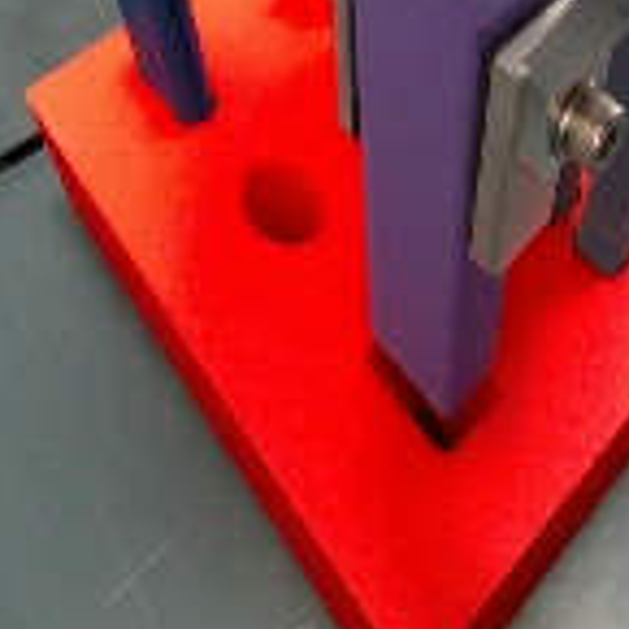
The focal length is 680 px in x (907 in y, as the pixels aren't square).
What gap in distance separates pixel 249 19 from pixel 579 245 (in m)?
0.161

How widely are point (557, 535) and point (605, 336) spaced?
48mm

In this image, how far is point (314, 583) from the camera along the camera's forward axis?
0.734ft

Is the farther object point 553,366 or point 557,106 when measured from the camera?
point 553,366

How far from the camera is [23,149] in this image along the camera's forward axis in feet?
1.149

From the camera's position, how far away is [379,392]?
20.3cm

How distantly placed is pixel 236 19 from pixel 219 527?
160 mm

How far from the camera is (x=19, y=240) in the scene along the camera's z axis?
31.9 centimetres

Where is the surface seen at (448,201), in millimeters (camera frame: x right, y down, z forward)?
(26, -16, 129)

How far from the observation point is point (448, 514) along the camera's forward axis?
0.601 ft

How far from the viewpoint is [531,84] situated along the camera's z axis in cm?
10.0

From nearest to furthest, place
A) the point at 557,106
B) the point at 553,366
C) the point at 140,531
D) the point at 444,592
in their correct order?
the point at 557,106
the point at 444,592
the point at 553,366
the point at 140,531

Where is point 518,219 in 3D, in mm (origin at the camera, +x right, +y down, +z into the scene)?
(38, -13, 123)

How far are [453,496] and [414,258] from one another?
0.197ft

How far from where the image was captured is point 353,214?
0.778ft

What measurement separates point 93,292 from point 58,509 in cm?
7.5

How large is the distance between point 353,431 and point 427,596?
42 mm

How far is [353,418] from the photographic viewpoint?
20.0 cm

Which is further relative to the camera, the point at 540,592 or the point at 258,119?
the point at 258,119

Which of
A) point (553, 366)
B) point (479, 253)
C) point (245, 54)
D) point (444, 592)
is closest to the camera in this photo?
point (479, 253)

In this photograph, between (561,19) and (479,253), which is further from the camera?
(479,253)

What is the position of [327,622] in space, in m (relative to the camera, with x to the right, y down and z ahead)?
(0.005, 0.075, 0.224)

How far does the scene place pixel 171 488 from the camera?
253 mm
